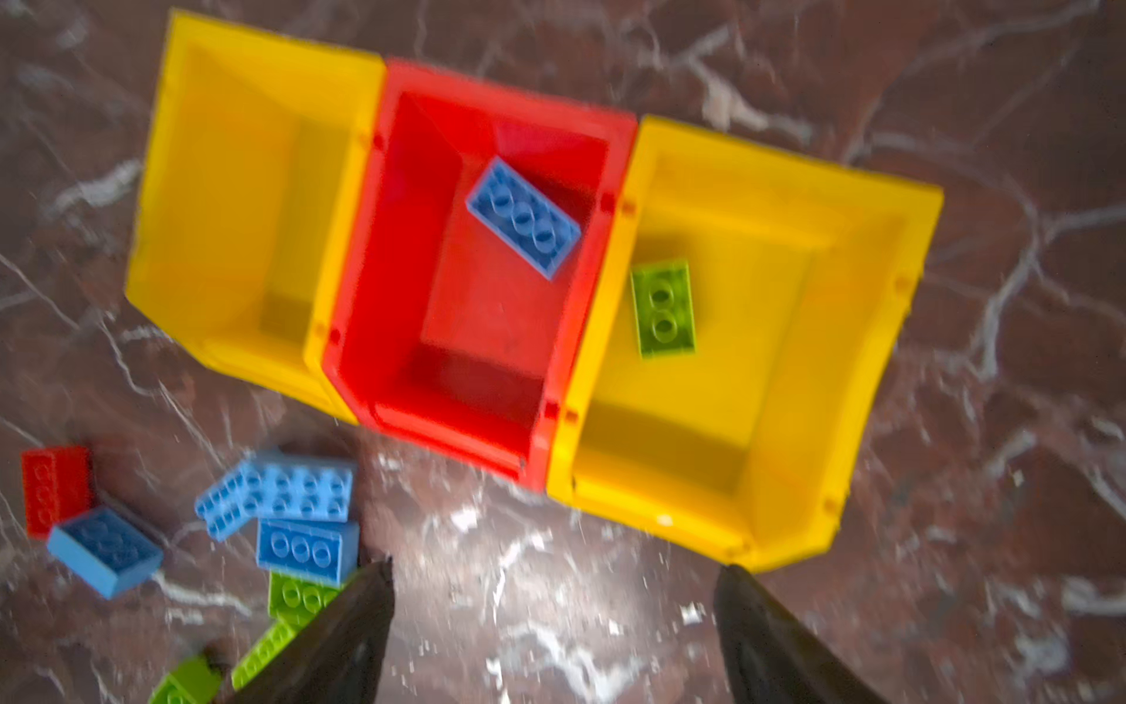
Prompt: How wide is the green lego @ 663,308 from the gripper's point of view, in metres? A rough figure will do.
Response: Maybe 0.03 metres.

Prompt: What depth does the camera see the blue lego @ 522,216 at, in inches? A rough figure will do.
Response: I'd estimate 9 inches.

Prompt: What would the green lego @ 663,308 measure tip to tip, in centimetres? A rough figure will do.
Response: Roughly 5 centimetres.

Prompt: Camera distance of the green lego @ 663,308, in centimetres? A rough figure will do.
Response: Maybe 22 centimetres.

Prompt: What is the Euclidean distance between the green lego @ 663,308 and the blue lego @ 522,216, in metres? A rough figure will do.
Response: Straight line: 0.10 metres.

